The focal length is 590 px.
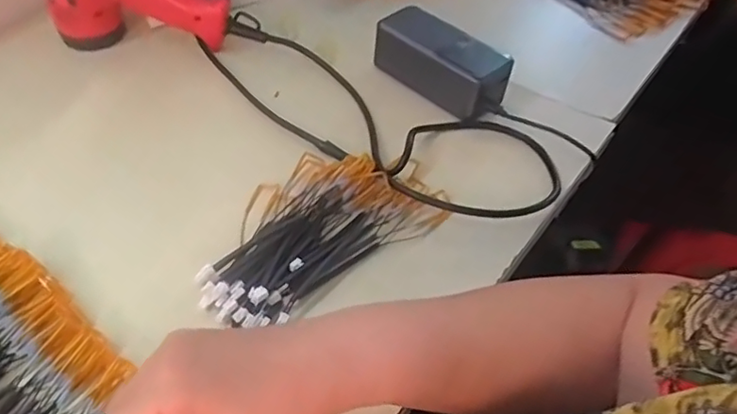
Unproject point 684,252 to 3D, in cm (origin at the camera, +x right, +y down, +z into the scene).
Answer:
(46.9, 7.2, 95.3)

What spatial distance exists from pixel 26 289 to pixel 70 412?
10.3 cm

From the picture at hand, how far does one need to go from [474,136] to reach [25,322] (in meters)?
0.408

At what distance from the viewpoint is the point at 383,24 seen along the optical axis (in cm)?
60.0

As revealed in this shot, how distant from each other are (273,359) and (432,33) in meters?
0.419

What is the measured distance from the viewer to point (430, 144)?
1.767 feet

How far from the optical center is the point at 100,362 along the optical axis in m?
0.366

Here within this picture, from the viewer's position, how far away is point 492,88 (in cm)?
55.3

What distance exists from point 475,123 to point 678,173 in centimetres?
37.7

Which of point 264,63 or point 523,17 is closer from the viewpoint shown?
point 264,63

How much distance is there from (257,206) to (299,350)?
247 mm

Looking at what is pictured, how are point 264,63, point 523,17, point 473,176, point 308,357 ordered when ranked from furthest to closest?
point 523,17
point 264,63
point 473,176
point 308,357

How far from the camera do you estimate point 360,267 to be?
1.472 ft

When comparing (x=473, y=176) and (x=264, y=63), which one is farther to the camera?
(x=264, y=63)

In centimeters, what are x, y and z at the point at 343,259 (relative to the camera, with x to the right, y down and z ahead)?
(-2.1, 4.1, 44.5)

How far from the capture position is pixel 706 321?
28.0cm

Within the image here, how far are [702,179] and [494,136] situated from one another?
0.383 meters

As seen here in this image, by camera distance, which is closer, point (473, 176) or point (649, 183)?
point (473, 176)

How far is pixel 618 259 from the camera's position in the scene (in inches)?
38.41

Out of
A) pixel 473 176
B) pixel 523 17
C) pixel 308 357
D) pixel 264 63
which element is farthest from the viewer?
pixel 523 17

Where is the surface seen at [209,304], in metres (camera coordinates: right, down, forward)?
(-0.115, 0.070, 0.408)

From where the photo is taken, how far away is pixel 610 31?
0.708 metres

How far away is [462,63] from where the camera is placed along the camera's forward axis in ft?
1.846
